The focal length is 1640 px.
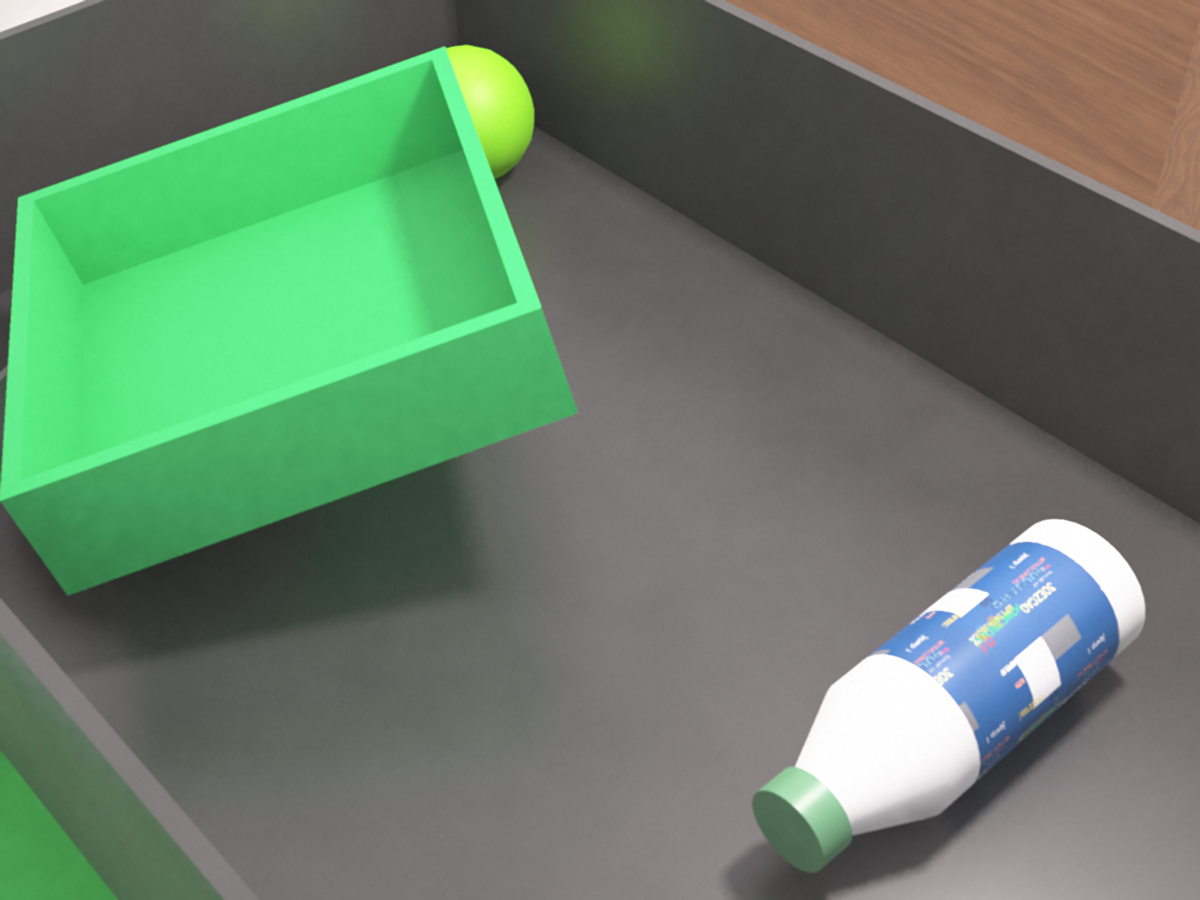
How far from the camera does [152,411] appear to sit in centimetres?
62.1

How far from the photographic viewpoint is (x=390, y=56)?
0.844 meters

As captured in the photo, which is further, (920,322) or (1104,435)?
(920,322)

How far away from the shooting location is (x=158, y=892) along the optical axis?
0.456 meters

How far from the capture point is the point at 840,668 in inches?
23.05

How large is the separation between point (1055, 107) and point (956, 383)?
3.749 feet

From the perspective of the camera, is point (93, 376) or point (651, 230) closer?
point (93, 376)

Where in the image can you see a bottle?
(954,692)

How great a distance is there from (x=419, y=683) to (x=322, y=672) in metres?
0.036

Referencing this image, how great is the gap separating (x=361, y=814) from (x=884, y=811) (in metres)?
0.171

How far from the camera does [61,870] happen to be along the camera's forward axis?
1.750 feet

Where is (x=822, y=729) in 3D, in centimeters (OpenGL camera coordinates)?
(7.0, -8.8, -51.7)

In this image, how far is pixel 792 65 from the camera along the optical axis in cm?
68.5

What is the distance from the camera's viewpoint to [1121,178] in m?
1.706

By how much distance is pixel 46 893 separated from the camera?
20.75 inches

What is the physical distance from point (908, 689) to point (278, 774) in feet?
0.699

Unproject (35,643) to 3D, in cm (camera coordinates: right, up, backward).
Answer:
(-15.4, -5.3, -44.7)

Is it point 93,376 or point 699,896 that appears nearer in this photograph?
point 699,896
